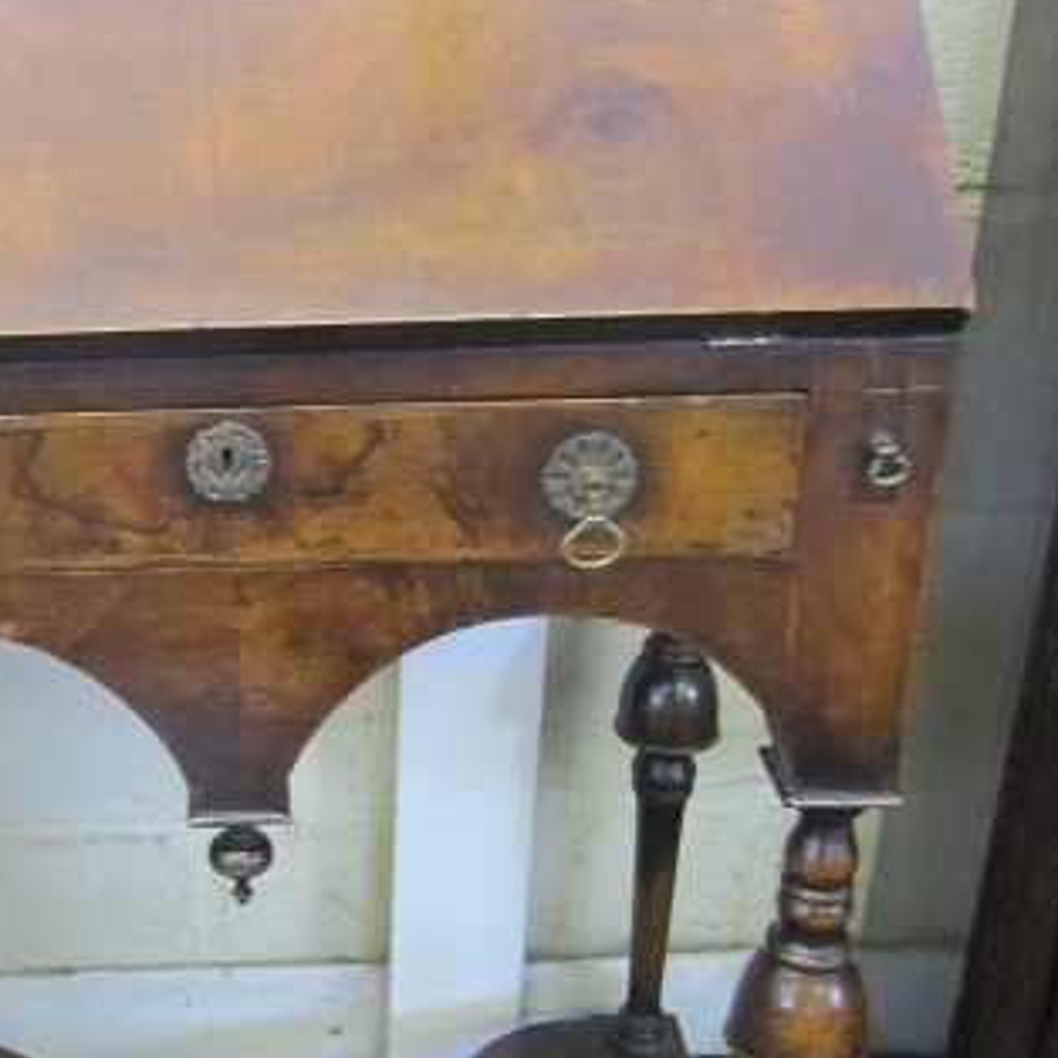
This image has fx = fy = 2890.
Need depth of the drawer front from the camera. (in m) A rough figure will do.
Answer: about 1.4 m
The brass ring pull handle at [589, 498] — depth (m)? A rough figure will do.
Answer: about 1.4 m
Camera-to-desk lid range (m)? A rough figure will do.
Answer: about 1.4 m
Between pixel [339, 833] and the walnut writing desk, which is nearer the lens?
Answer: the walnut writing desk
Estimate the real-world distance between the walnut writing desk at [231, 410] and the desk lid at [224, 55]. (in m) A rough figure will do.
Answer: about 0.2 m
i need the depth for pixel [414, 332]
(in m) A rough figure will do.
Answer: about 1.3 m
